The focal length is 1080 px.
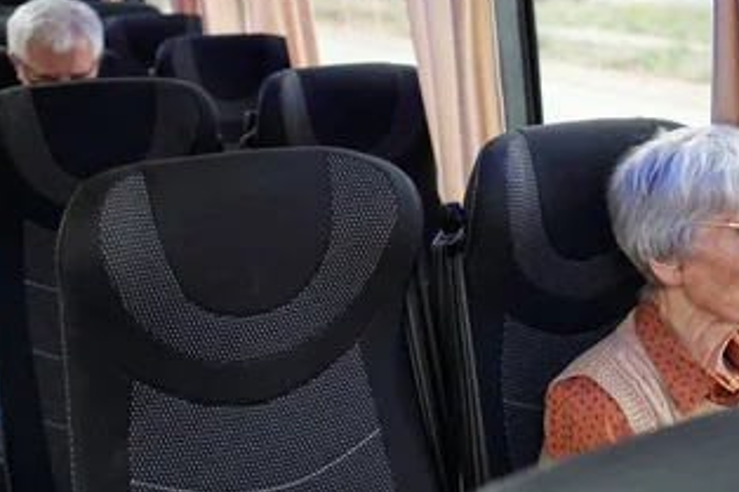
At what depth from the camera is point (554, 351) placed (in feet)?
6.58

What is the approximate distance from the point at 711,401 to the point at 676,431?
111cm

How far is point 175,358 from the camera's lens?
1.63 m

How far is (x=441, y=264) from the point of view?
1996 mm

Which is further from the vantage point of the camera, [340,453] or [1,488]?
[1,488]

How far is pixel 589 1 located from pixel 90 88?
5.38ft

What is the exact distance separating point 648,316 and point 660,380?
124 millimetres

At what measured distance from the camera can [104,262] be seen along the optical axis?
61.9 inches

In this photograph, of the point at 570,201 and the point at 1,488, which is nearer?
the point at 570,201

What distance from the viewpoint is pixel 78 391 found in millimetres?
1579

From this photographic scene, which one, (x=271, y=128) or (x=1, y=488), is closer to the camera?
(x=1, y=488)

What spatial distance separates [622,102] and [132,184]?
198 centimetres

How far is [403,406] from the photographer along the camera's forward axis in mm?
1780

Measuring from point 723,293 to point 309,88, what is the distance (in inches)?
82.9

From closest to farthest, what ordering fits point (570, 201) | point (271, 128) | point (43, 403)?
point (570, 201) → point (43, 403) → point (271, 128)

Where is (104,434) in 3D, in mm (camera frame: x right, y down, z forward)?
(-377, 268, 1596)

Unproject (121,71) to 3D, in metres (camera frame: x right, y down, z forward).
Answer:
(-1.19, -0.84, 5.25)

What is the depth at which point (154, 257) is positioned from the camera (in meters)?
1.61

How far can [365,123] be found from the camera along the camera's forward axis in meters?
3.69

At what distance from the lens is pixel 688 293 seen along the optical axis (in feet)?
5.84

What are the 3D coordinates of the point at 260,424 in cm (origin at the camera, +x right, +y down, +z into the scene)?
(-17, 27, 169)

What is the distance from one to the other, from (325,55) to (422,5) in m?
1.41

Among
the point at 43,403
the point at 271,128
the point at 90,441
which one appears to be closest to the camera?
the point at 90,441
